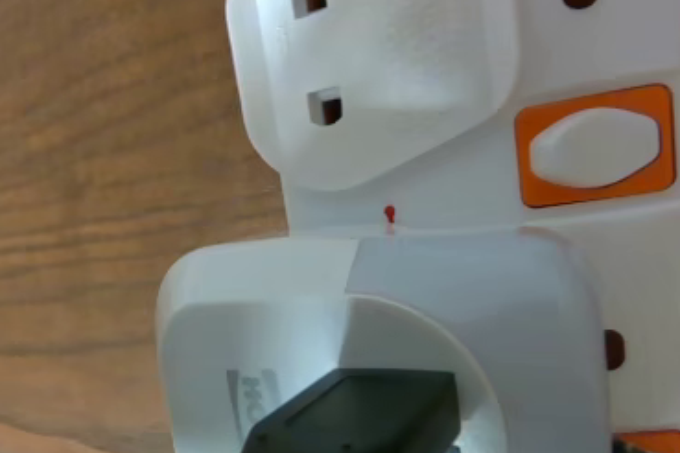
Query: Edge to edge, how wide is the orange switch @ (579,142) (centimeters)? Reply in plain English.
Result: In reality, the orange switch @ (579,142) is 1.5 cm wide.
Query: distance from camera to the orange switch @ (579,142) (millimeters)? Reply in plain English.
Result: The orange switch @ (579,142) has a depth from the camera of 87 mm.
